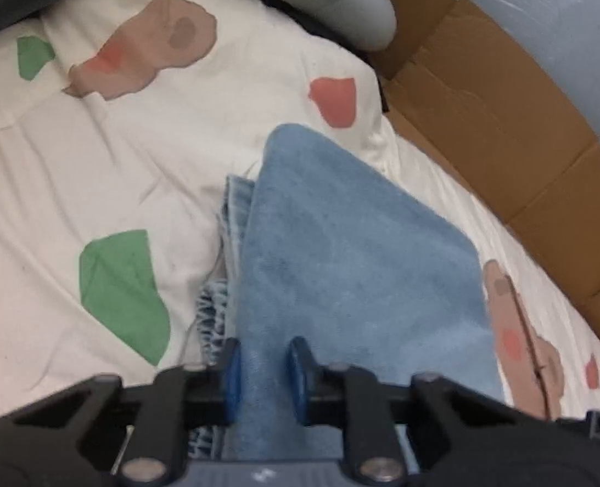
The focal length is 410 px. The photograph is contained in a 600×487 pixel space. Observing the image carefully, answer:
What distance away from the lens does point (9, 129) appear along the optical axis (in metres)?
0.21

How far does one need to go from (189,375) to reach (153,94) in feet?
0.82

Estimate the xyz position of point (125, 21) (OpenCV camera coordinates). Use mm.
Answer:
(-139, -186, 280)

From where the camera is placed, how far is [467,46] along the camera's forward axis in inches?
21.01

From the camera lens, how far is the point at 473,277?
0.28 m

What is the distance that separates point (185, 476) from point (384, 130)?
44.9 centimetres

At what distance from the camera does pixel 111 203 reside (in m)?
0.22

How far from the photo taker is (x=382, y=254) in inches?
9.57

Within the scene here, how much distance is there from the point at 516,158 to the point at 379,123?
0.30 m

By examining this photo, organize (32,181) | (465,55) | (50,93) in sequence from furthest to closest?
(465,55), (50,93), (32,181)

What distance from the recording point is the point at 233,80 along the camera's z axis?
12.46 inches

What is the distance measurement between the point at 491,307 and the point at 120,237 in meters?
0.37

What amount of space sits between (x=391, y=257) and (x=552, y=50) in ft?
1.77

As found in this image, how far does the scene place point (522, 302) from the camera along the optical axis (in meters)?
0.46

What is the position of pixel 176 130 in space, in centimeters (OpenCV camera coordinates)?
(-8.7, -8.1, 27.4)

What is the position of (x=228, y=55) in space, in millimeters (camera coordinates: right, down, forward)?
(-58, -161, 318)

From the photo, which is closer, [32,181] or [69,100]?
[32,181]

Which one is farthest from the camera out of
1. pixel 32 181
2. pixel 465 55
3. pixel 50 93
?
pixel 465 55

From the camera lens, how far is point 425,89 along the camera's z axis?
60.1 centimetres

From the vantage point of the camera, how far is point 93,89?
0.25 m

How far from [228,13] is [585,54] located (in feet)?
1.83

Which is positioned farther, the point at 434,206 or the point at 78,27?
the point at 434,206

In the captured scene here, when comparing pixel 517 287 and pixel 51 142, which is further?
pixel 517 287
